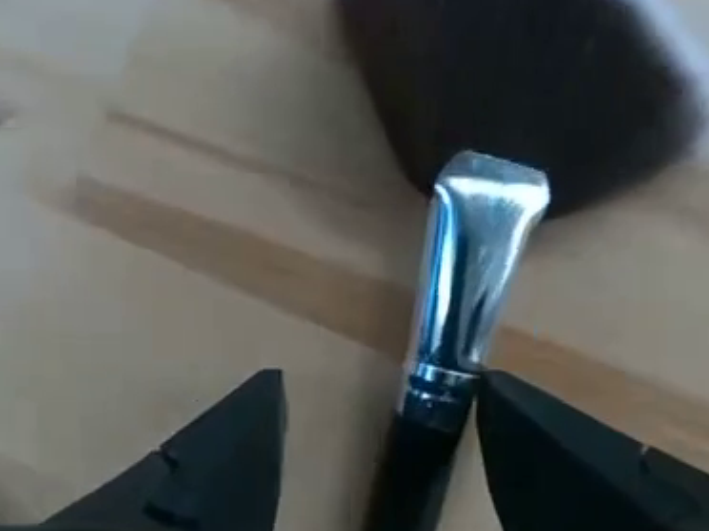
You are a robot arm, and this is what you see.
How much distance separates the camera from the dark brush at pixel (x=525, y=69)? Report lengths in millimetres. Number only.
96
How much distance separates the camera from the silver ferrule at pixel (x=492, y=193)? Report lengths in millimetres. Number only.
96
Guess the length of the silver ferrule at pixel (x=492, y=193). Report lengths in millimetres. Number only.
44
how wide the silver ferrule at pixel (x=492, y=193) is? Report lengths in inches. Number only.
0.6
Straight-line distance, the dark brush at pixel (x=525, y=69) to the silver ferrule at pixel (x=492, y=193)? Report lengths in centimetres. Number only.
2.0
